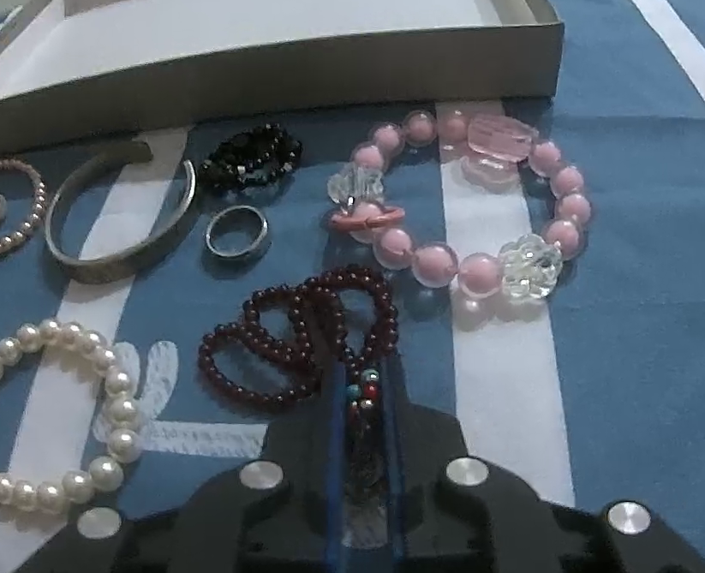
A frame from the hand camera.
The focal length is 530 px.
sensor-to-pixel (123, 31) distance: 0.287 meters.
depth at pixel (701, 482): 0.105 meters.
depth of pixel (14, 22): 0.273 meters.
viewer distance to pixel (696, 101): 0.189 meters.
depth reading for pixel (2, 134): 0.208 meters.
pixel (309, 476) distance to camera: 0.083 meters.
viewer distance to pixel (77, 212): 0.189 meters.
